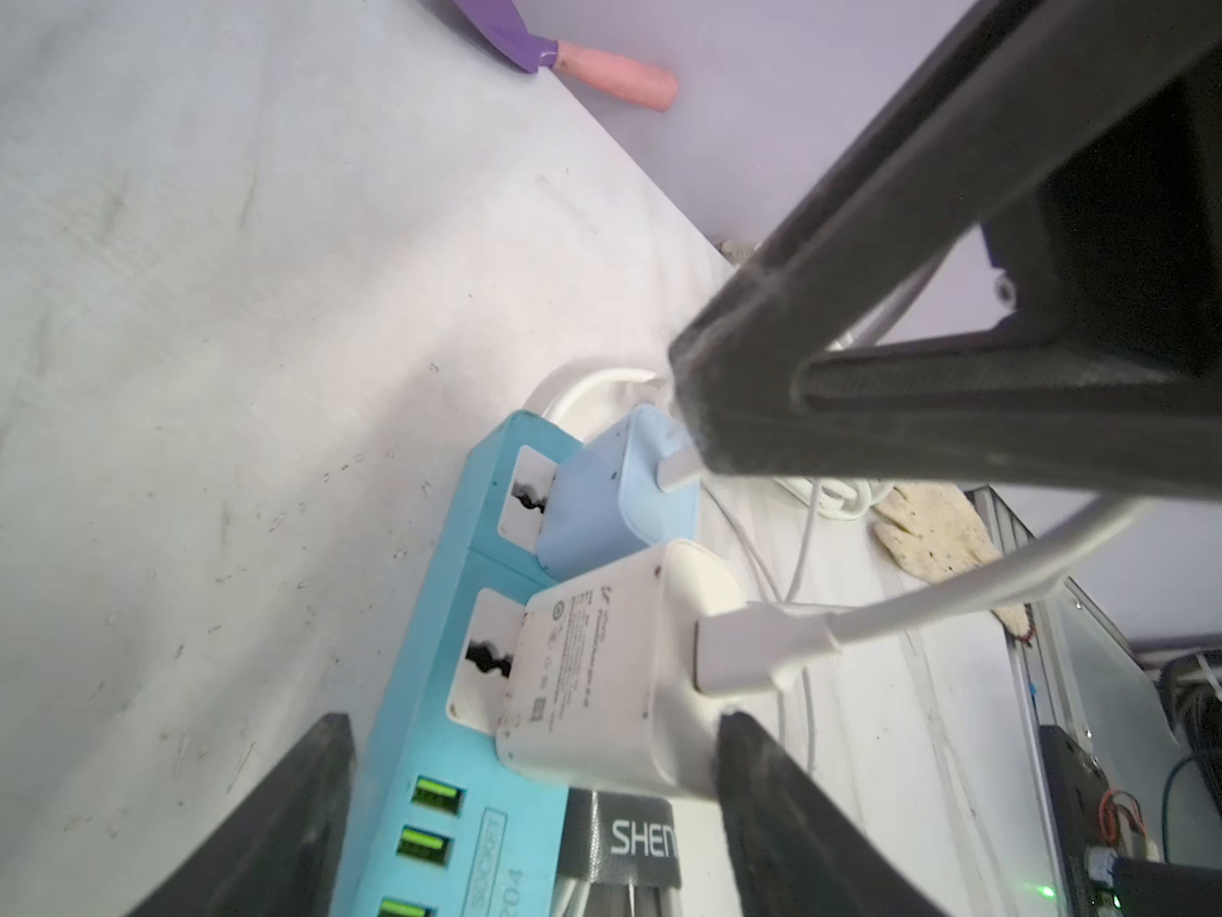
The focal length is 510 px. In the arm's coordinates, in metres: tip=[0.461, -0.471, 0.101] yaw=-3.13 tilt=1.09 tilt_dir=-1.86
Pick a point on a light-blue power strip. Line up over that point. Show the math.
Light-blue power strip: at (463, 854)
Spot straight below the gripper: (452, 752)
Error right in the picture: about 0.005 m
Error up in the picture: about -0.020 m
Picture right, in the arm's axes = (cos(yaw), sin(yaw)) = (cos(-3.13), sin(-3.13)) = (-1.000, -0.012)
Picture up, in the arm's axes = (-sin(yaw), cos(yaw)) = (0.012, -1.000)
Move = error right * picture right + error up * picture up = 0.005 * (-1.000, -0.012) + (-0.020) * (0.012, -1.000) = (-0.005, 0.020) m
New position = tip + move = (0.461, -0.471) + (-0.005, 0.020) = (0.456, -0.451) m
Distance to move = sqrt((-0.005)^2 + 0.020^2) = 0.021 m
Lined up to begin with (within 0.02 m)? 0.021 >= 0.02, so no
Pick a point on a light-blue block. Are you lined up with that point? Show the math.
Light-blue block: at (610, 510)
Spot straight below the gripper: (452, 752)
Error right in the picture: about 0.033 m
Error up in the picture: about 0.059 m
Picture right, in the arm's axes = (cos(yaw), sin(yaw)) = (cos(-3.13), sin(-3.13)) = (-1.000, -0.012)
Picture up, in the arm's axes = (-sin(yaw), cos(yaw)) = (0.012, -1.000)
Move = error right * picture right + error up * picture up = 0.033 * (-1.000, -0.012) + 0.059 * (0.012, -1.000) = (-0.032, -0.059) m
New position = tip + move = (0.461, -0.471) + (-0.032, -0.059) = (0.429, -0.530) m
Distance to move = sqrt((-0.032)^2 + (-0.059)^2) = 0.067 m
Lined up (within 0.02 m)? 0.067 >= 0.02, so no
